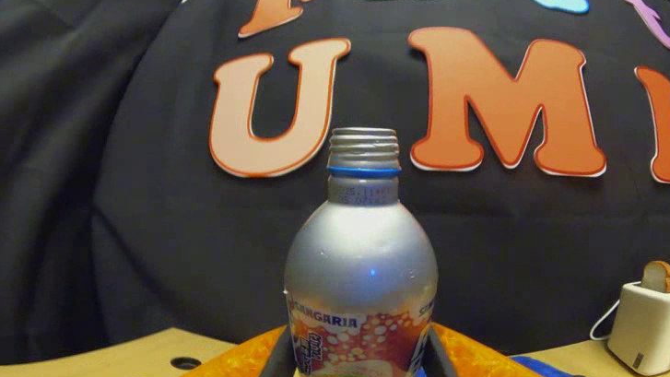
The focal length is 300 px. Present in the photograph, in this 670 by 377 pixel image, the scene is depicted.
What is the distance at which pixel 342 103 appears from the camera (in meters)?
0.47

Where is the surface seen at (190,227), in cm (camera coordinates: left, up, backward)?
(26.2, -7.6, -48.3)

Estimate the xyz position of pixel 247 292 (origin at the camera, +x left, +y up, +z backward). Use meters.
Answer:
(0.151, -0.198, -0.455)

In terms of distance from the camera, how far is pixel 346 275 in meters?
0.09

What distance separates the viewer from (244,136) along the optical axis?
0.49m

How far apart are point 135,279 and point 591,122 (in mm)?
949

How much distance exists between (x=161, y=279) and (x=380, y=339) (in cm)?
54.8

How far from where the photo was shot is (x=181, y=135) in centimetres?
52.5

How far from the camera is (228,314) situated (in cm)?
45.6

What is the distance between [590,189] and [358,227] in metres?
0.50

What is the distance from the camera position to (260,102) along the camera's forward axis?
0.51 metres

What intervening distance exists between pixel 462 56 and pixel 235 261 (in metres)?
0.56

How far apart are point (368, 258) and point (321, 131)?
0.40 metres

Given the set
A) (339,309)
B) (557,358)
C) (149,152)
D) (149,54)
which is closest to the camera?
(339,309)

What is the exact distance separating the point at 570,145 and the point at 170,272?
0.76 metres

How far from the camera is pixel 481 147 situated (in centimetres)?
40.3

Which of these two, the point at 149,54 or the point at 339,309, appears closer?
the point at 339,309

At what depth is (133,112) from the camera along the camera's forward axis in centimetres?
57.8

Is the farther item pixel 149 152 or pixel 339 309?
pixel 149 152

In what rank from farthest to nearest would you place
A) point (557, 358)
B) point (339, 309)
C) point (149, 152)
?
point (149, 152)
point (557, 358)
point (339, 309)

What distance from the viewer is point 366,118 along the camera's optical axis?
0.45 meters

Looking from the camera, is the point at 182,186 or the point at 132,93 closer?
the point at 182,186

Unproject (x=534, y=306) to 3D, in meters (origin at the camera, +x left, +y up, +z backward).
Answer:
(-0.336, -0.224, -0.376)
